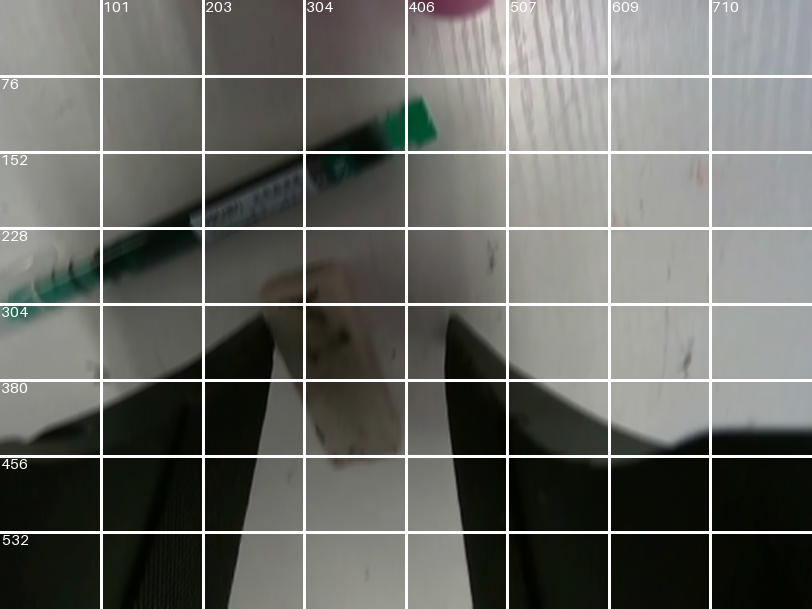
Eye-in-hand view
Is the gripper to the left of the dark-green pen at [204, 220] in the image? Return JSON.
{"value": false}
